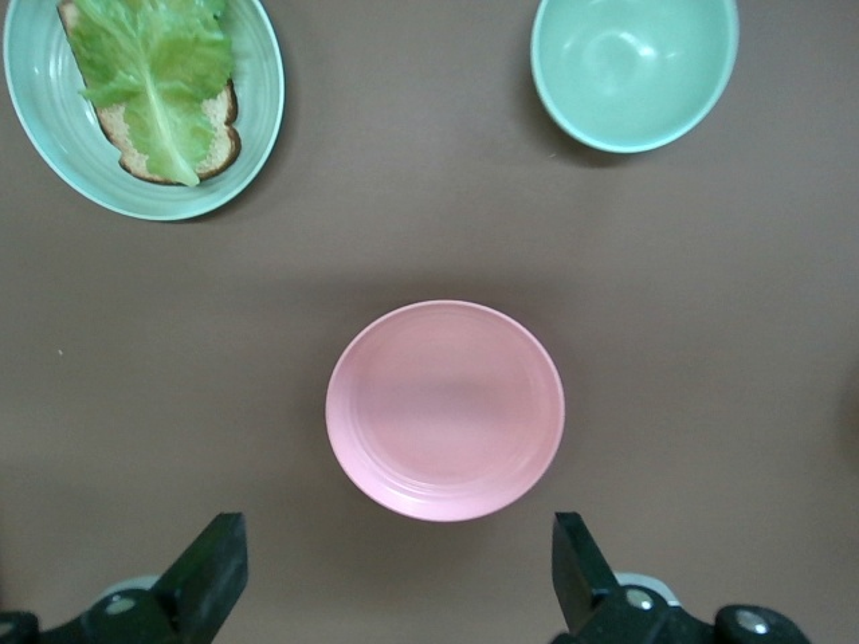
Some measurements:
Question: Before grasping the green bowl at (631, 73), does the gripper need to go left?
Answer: No.

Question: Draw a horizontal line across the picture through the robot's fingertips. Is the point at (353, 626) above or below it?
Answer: Below.

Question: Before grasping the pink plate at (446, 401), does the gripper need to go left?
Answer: No.

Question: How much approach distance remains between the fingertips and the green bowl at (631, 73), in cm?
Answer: 24.1

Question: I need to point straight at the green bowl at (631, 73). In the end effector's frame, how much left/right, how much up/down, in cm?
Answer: right by 15.7, then up by 23.2

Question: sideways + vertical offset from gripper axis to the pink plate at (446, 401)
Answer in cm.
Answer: right by 2.1, then down by 2.8

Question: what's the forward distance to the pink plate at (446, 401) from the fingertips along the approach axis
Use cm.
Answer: 29.2

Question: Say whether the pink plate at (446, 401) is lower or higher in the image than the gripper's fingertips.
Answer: Higher.

